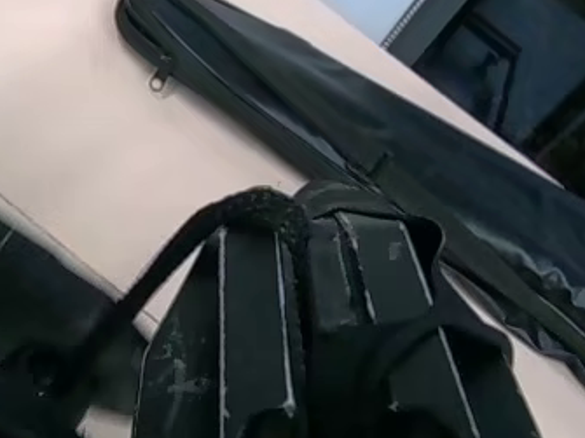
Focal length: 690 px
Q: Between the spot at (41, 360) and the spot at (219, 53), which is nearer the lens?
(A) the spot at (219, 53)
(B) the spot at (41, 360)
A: B
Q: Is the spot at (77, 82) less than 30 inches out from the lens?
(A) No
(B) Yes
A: B
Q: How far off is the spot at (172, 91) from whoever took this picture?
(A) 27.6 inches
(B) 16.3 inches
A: B
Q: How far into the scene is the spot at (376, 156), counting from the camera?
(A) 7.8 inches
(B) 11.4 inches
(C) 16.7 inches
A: C
